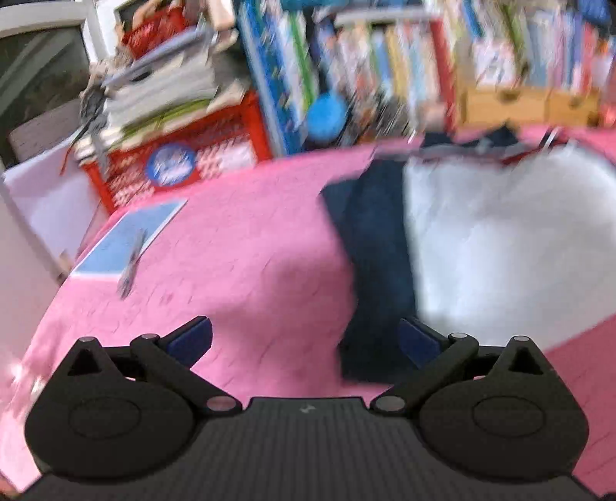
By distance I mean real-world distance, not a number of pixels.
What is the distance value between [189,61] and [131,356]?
391mm

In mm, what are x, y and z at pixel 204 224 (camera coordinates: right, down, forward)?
(-134, -31, 357)

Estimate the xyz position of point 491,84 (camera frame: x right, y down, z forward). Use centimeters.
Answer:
(34.7, -31.1, 39.8)

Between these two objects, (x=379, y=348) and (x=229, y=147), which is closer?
(x=379, y=348)

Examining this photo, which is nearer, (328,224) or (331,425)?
(331,425)

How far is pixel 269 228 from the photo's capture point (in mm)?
315

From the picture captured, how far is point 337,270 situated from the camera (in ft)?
0.788

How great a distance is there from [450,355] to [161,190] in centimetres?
52.9

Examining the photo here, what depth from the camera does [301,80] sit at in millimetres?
412

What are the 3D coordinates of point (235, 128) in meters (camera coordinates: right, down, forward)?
(-0.116, -0.193, 0.426)

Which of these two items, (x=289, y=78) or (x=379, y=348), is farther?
(x=289, y=78)

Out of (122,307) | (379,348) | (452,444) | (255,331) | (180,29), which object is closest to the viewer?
(452,444)

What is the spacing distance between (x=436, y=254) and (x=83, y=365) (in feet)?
0.689

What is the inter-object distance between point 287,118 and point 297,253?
279mm

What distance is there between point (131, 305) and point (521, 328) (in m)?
0.341

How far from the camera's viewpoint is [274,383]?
0.171m

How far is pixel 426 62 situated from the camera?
415 millimetres

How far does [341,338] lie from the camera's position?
18.3 centimetres

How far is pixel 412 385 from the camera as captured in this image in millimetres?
65

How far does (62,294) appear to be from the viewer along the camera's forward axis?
0.313 meters

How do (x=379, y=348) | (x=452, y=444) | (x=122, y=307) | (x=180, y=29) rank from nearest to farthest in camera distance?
(x=452, y=444), (x=379, y=348), (x=122, y=307), (x=180, y=29)

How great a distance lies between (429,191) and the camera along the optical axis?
22.8cm
